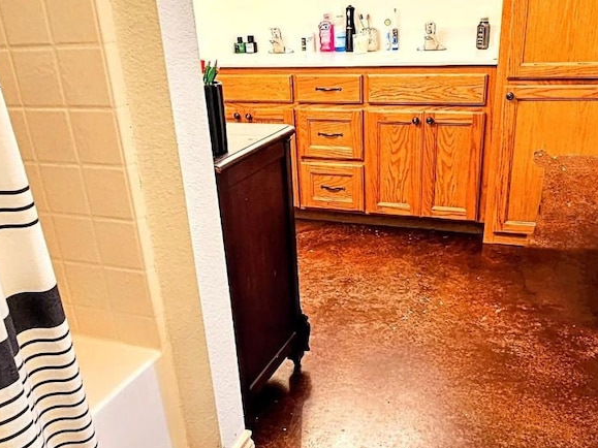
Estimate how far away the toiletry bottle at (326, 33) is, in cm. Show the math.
Endpoints: (325, 14), (326, 53)
Actual span ≈ 20.6 cm
Span in pixels = √((326 − 325)² + (53 − 14)²) = 39 px
Focal length ≈ 560 px
Depth = focal length × actual span ÷ span in pixels = 560 × 20.6 ÷ 39 = 295.8 cm
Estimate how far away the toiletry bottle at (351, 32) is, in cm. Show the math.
Endpoints: (350, 5), (350, 52)
Actual span ≈ 24.5 cm
Span in pixels = 52 − 5 = 47 px
Depth = focal length × actual span ÷ span in pixels = 560 × 24.5 ÷ 47 = 291.9 cm
